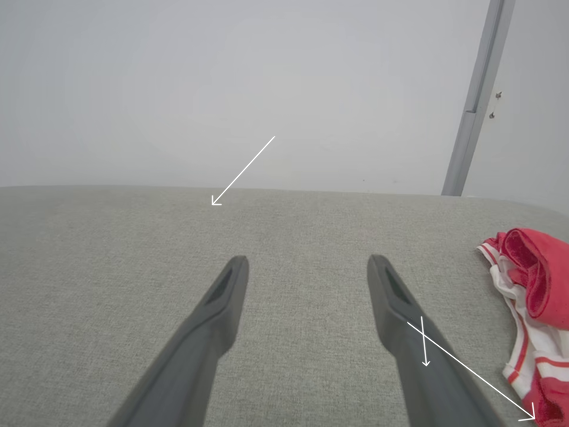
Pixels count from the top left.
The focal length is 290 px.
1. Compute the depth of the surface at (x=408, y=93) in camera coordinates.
The surface at (x=408, y=93) sits about 532 millimeters away.
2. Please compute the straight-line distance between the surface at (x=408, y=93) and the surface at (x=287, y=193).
About 312 millimeters apart.
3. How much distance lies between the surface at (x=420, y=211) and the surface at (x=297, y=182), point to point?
About 307 millimeters, straight-line.
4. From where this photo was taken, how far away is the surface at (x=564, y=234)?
Estimated at 338 millimeters.
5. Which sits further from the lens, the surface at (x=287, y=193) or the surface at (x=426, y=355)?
Looks like the surface at (x=287, y=193).
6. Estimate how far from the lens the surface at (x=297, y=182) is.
Somewhere near 641 millimeters.
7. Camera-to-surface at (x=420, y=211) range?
383 millimeters or so.
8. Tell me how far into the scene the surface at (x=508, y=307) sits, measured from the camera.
About 236 millimeters from the camera.
